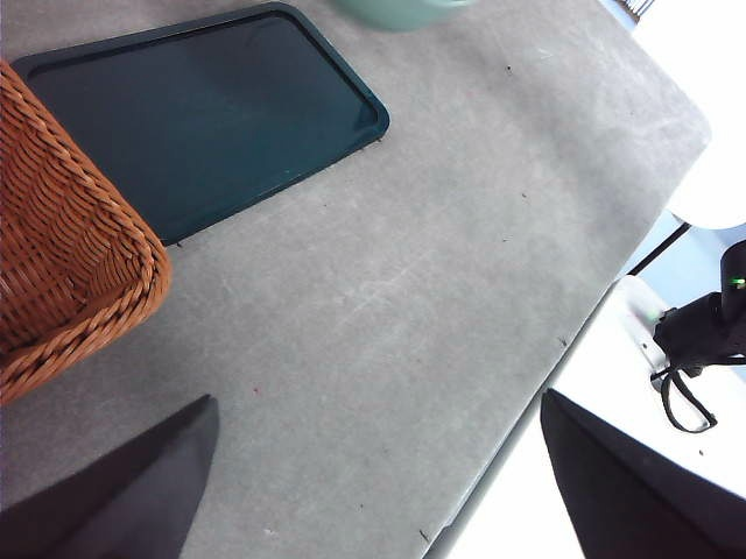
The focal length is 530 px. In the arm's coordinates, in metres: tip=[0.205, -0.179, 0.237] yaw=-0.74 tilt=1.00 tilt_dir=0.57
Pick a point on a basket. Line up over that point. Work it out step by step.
Basket: pixel (84, 267)
Where the gripper would land: (234, 540)
Error right in the picture ~ -0.108 m
Error up in the picture ~ 0.127 m
Picture right, in the arm's axes = (cos(yaw), sin(yaw)) = (cos(-0.74), sin(-0.74)) = (0.738, -0.674)
Picture up, in the arm's axes = (-sin(yaw), cos(yaw)) = (0.674, 0.738)
Move = error right * picture right + error up * picture up = -0.108 * (0.738, -0.674) + 0.127 * (0.674, 0.738) = (0.006, 0.167) m
New position = tip + move = (0.205, -0.179) + (0.006, 0.167) = (0.211, -0.012) m
Length of the move = sqrt(0.006**2 + 0.167**2) = 0.167 m
Already lined up (within 0.02 m)? 0.167 >= 0.02, so no
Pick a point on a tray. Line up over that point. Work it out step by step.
Tray: pixel (205, 115)
Where the gripper would land: (234, 540)
Error right in the picture ~ -0.070 m
Error up in the picture ~ 0.290 m
Picture right, in the arm's axes = (cos(yaw), sin(yaw)) = (cos(-0.74), sin(-0.74)) = (0.738, -0.674)
Picture up, in the arm's axes = (-sin(yaw), cos(yaw)) = (0.674, 0.738)
Move = error right * picture right + error up * picture up = -0.070 * (0.738, -0.674) + 0.290 * (0.674, 0.738) = (0.144, 0.261) m
New position = tip + move = (0.205, -0.179) + (0.144, 0.261) = (0.349, 0.082) m
Length of the move = sqrt(0.144**2 + 0.261**2) = 0.298 m
Already lined up (within 0.02 m)? 0.298 >= 0.02, so no
